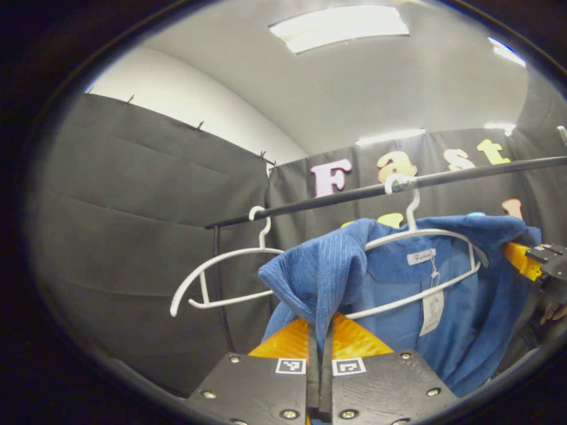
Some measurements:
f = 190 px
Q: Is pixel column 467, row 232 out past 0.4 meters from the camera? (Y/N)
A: N
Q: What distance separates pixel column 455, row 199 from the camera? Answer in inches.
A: 24.0 inches
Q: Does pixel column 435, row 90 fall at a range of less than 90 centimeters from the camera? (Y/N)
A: N
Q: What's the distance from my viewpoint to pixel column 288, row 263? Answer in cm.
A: 14.3 centimeters
